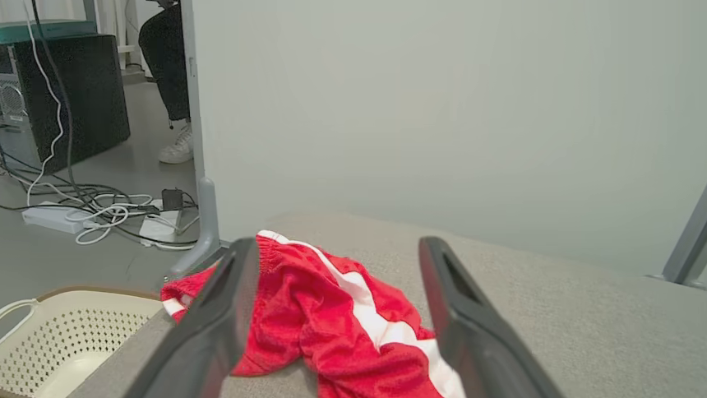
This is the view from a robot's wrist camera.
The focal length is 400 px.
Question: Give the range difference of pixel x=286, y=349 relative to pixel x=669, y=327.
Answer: -0.085 m

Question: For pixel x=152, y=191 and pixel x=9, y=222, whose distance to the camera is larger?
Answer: pixel x=152, y=191

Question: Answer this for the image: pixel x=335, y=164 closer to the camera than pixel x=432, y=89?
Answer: no

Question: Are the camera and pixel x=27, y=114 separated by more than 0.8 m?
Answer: yes

